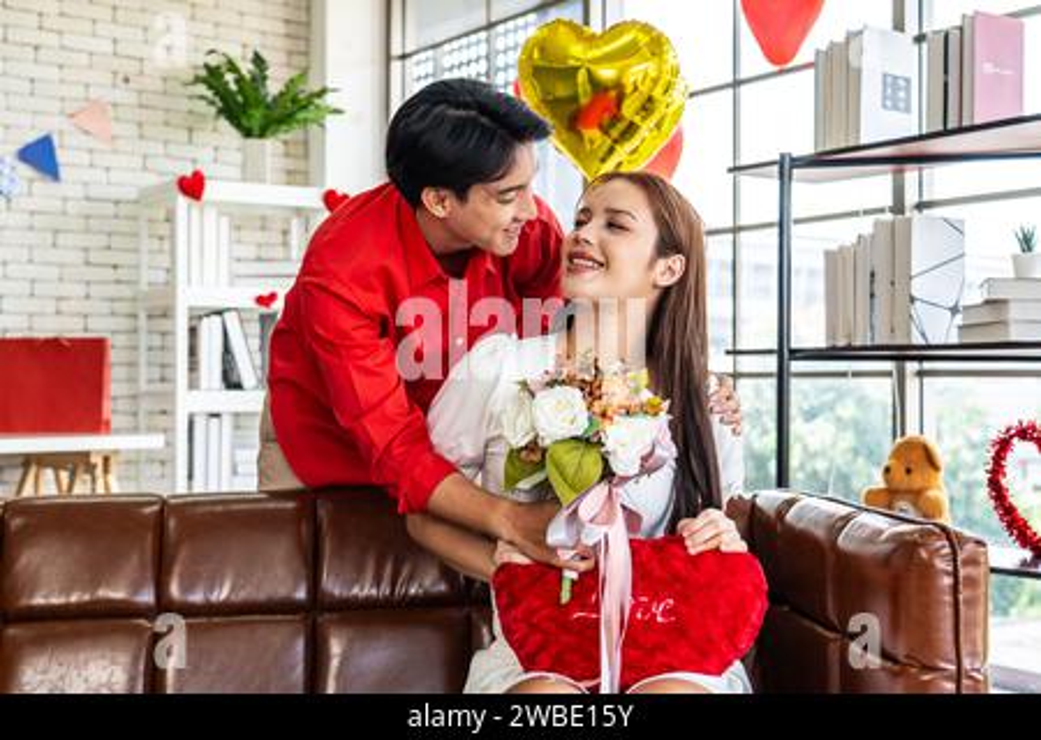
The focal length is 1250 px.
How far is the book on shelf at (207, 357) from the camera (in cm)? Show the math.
Edges: (209, 314), (209, 390)
Physical size ≈ 33.6 cm
Size in the image = 390 - 314 = 76 px
Depth = focal length · physical size / size in the image = 1250 · 33.6 / 76 = 552.6 cm
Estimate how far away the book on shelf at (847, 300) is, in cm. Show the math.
Edges: (847, 245), (846, 345)
Physical size ≈ 26.1 cm
Size in the image = √((847 - 846)² + (345 - 245)²) = 100 px
Depth = focal length · physical size / size in the image = 1250 · 26.1 / 100 = 326.2 cm
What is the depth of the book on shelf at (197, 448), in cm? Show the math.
Edges: (198, 414), (196, 490)
Physical size ≈ 33.8 cm
Size in the image = √((198 - 196)² + (490 - 414)²) = 76 px
Depth = focal length · physical size / size in the image = 1250 · 33.8 / 76 = 555.9 cm
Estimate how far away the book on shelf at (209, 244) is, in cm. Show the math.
Edges: (208, 203), (208, 286)
Physical size ≈ 36.3 cm
Size in the image = 286 - 203 = 83 px
Depth = focal length · physical size / size in the image = 1250 · 36.3 / 83 = 546.7 cm
